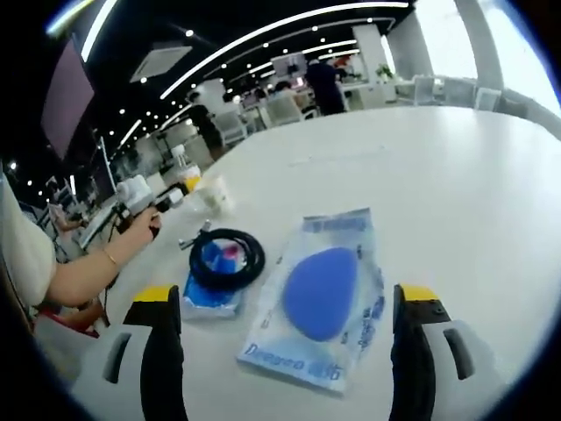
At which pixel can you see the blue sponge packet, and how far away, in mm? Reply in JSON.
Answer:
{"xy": [317, 298], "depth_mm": 172}

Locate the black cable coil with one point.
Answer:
[226, 258]

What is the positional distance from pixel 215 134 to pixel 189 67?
7.340 feet

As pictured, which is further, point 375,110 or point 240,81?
point 240,81

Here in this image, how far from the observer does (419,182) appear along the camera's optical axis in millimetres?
265

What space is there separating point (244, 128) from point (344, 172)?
2.654 meters

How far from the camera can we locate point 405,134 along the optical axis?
0.445 m

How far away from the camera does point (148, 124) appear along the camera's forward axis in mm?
3767

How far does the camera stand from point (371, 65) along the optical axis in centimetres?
364.6

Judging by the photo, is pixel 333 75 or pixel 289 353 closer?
pixel 289 353

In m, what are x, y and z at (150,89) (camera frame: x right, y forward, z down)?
(-3.263, 2.916, -2.842)

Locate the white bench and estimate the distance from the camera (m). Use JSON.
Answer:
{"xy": [438, 184], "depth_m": 0.243}

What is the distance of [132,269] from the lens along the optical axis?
1.121 ft

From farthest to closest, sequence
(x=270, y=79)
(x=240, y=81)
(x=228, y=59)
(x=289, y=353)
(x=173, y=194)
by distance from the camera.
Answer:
(x=270, y=79)
(x=228, y=59)
(x=240, y=81)
(x=173, y=194)
(x=289, y=353)

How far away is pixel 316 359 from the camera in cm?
12.1

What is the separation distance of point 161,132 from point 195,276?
564.1 cm

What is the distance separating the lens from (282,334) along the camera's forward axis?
15.5 cm

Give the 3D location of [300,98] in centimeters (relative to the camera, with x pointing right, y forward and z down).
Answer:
(21.5, 234.6, -154.6)

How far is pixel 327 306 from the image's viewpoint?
6.38 inches

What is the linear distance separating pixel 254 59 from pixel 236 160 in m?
5.674
